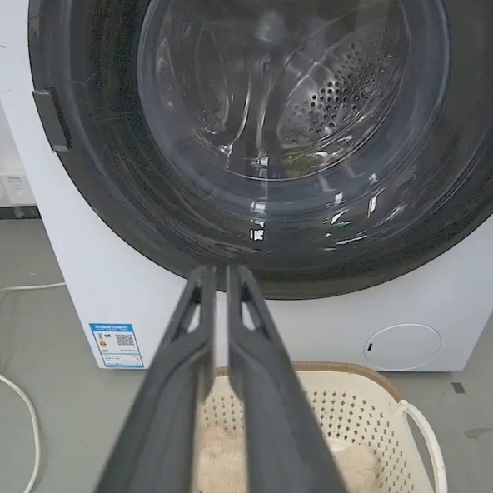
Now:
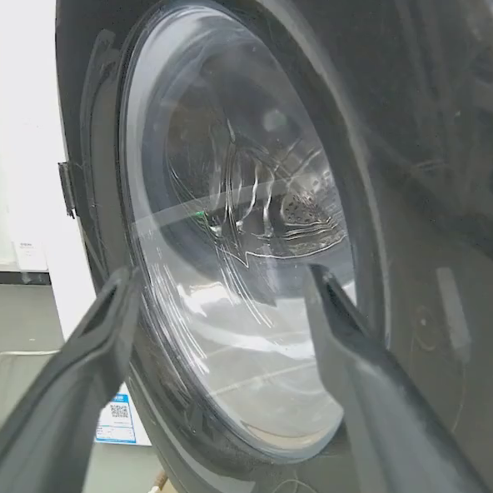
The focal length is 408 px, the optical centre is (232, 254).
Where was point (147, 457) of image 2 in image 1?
hidden
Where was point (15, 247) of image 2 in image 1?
[3, 181]
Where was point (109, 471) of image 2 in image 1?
[120, 395]
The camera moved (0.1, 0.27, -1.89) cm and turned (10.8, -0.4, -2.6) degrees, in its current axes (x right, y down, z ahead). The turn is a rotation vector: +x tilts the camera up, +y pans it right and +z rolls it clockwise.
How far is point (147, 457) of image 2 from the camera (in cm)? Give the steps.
In image 1: hidden, so can't triangulate
Depth ≈ 65.9 cm
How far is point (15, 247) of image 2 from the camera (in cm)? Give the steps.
In image 1: (3, 181)
Lens distortion: small
Corrected for the turn = (3, 181) rotated by (-10.8, 0.4, 2.6) degrees = (13, 249)
Disparity in x = 13 - 15 = -2 px, too small to triangulate
Depth ≈ 115.2 cm
